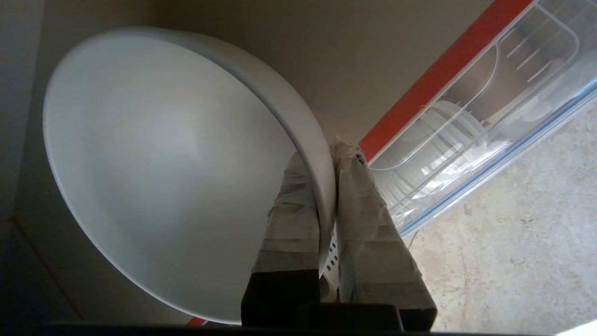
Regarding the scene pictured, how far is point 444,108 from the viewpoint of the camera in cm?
31.8

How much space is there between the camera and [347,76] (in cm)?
14.7

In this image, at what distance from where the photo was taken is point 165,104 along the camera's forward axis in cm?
14.2

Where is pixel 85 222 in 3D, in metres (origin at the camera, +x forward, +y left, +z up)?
(0.142, 0.104, -0.026)

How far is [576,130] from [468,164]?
34.5cm

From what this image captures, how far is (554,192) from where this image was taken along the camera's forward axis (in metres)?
0.515

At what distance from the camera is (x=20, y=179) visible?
34.4cm

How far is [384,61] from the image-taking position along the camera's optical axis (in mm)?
136

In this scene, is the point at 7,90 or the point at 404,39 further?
the point at 7,90

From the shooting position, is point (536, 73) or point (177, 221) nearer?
point (177, 221)

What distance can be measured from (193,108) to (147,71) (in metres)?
0.027

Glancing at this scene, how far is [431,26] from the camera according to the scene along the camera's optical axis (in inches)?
4.83

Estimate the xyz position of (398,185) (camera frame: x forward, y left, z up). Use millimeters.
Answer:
(342, -112, -19)

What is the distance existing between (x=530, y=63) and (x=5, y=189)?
0.569 meters

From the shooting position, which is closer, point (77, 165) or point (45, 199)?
point (77, 165)

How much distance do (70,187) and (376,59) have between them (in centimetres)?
15.4

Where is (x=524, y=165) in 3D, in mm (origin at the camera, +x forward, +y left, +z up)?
(531, -404, 7)

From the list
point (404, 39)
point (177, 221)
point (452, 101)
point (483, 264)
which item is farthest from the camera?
point (483, 264)

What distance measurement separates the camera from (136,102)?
0.137 metres

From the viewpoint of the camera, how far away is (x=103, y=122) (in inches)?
5.37

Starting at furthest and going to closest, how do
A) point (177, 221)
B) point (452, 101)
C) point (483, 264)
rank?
point (483, 264), point (452, 101), point (177, 221)

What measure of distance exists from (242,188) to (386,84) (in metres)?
0.089

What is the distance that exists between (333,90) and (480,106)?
8.55 inches
